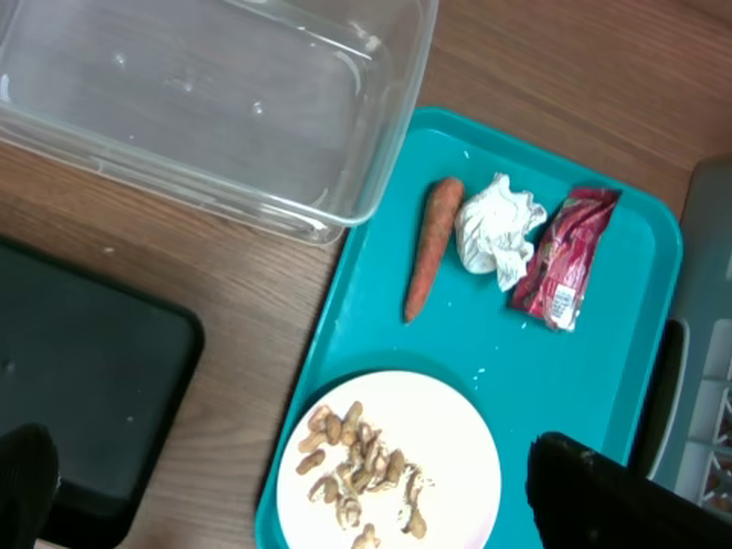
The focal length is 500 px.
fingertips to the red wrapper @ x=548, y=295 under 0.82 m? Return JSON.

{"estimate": true}

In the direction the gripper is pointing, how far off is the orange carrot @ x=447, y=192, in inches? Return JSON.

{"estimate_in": 12.9}

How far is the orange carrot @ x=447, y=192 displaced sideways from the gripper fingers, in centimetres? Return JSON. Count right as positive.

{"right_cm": 12.7}

